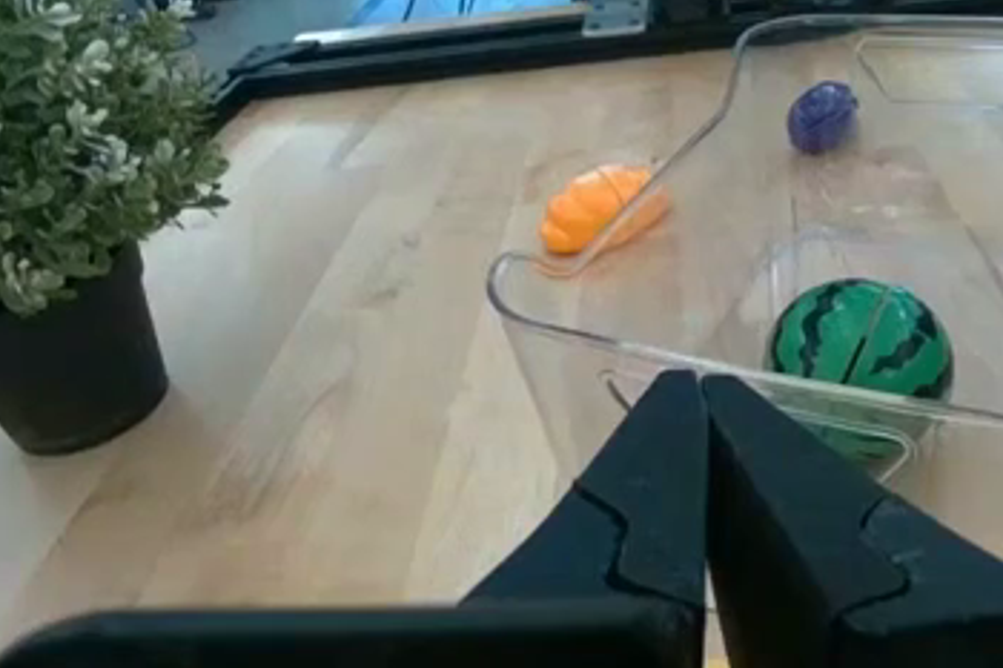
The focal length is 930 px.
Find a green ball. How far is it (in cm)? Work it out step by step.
Position in the image: (861, 336)
Edges: (779, 318), (948, 349)
Apparent size = sqrt((948 - 779)^2 + (349 - 318)^2) = 172 px
Real size: about 5.7 cm
Depth = focal length * real size / apparent size = 930 * 5.7 / 172 = 30.8 cm
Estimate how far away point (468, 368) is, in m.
0.410
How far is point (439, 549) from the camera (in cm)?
32.1
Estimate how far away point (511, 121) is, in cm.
65.3
